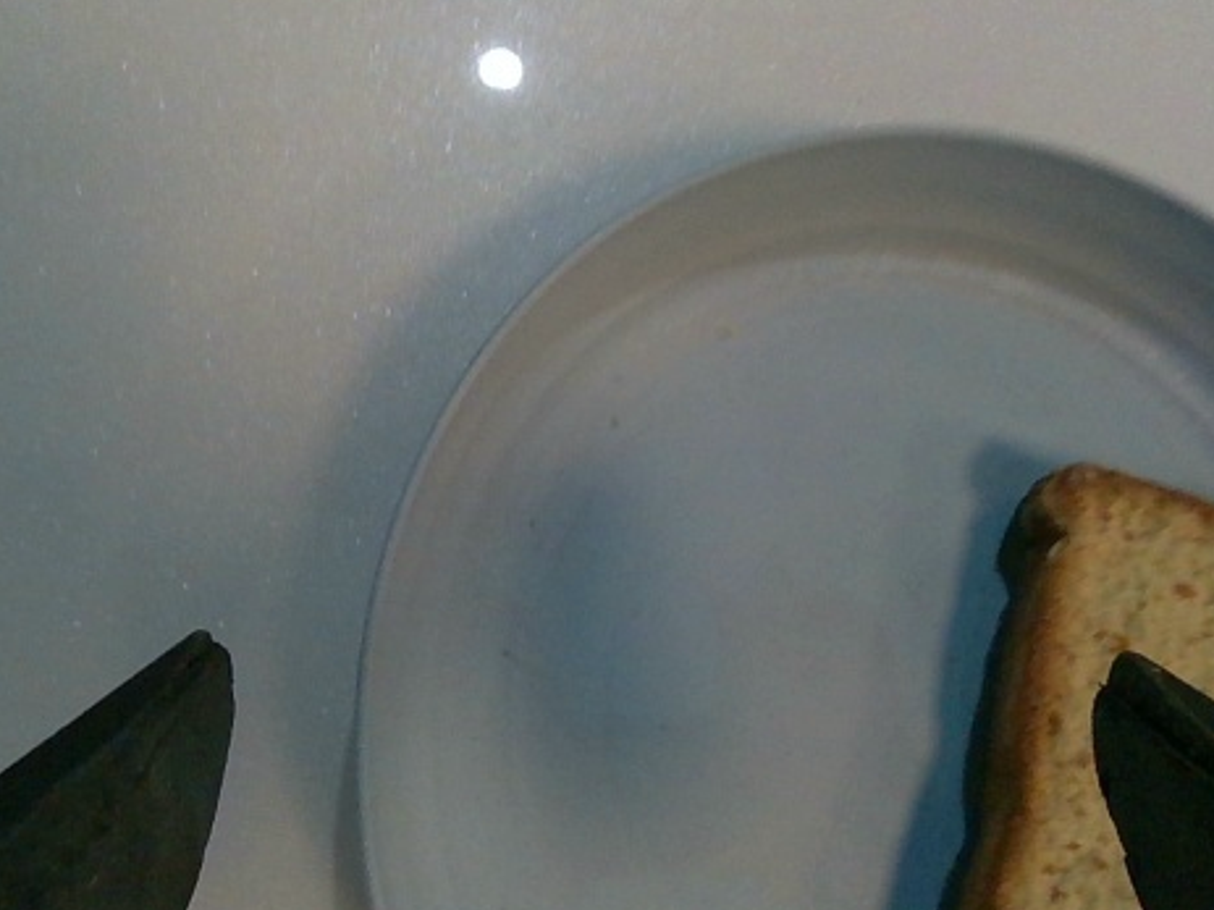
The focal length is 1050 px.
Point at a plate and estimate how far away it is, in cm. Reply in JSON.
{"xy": [643, 496], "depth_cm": 18.2}
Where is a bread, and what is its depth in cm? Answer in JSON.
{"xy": [1194, 599], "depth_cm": 17.0}
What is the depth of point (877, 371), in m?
0.193
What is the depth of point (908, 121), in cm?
21.3
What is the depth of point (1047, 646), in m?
0.170
